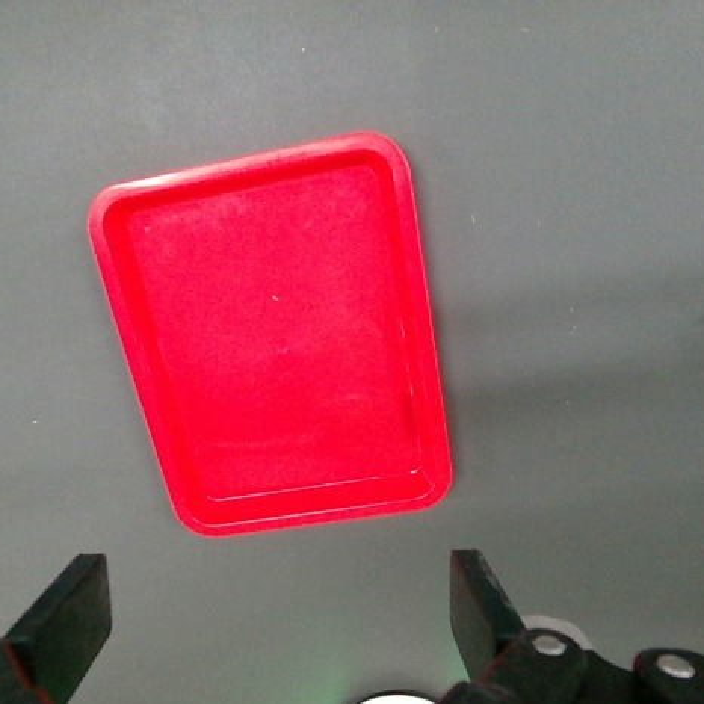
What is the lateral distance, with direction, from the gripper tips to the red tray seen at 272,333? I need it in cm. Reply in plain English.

It comes to 3.1 centimetres to the left.

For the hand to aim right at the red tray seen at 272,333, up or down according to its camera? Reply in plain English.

Go up to aim at the red tray seen at 272,333.

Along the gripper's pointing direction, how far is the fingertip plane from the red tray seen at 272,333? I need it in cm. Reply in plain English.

36.4 centimetres ahead.

